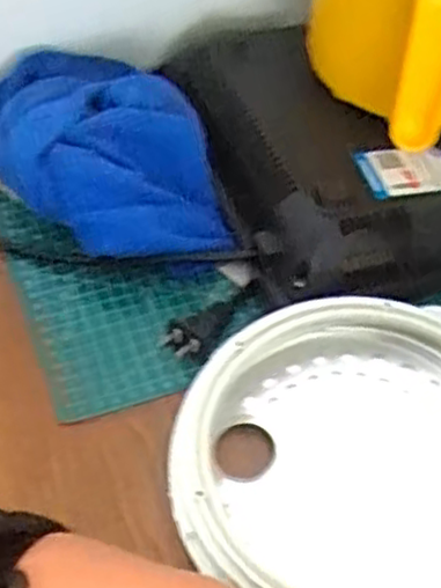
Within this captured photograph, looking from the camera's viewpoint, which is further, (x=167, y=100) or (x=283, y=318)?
(x=167, y=100)

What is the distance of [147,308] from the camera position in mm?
497

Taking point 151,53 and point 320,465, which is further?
point 151,53

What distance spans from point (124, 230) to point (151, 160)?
49 millimetres

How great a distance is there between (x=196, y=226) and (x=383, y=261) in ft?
0.396

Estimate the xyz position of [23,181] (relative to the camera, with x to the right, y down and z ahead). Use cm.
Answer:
(-13.3, -7.6, 54.7)

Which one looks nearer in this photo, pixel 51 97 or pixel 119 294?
pixel 119 294

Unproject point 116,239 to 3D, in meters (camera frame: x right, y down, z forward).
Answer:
(-0.066, -0.035, 0.512)

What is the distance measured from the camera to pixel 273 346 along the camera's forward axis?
0.455 meters

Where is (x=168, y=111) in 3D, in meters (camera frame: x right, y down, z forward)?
(-0.034, -0.120, 0.527)

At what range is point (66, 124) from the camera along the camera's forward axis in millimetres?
528

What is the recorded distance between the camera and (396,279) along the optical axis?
51.0 cm

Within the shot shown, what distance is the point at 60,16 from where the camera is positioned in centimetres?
57.0

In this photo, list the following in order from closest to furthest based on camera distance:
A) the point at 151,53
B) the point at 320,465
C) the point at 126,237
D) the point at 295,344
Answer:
the point at 320,465
the point at 295,344
the point at 126,237
the point at 151,53

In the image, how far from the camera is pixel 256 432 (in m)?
0.441

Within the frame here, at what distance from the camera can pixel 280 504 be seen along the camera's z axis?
0.409m

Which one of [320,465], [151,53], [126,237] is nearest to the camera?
[320,465]

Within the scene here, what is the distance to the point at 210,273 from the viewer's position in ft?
1.667

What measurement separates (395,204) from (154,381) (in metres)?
0.180

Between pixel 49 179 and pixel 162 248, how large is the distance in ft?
0.314

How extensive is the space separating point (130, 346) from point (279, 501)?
0.132m

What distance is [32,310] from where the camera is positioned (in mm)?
508

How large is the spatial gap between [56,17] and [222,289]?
0.236 metres
